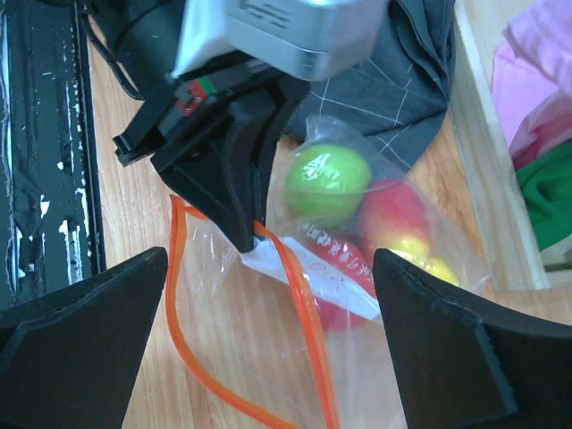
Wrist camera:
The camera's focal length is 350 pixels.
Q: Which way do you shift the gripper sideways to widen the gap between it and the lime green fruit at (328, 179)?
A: Left
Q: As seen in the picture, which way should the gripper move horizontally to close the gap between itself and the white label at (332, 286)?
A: Right
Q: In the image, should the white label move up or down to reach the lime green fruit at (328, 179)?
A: Up
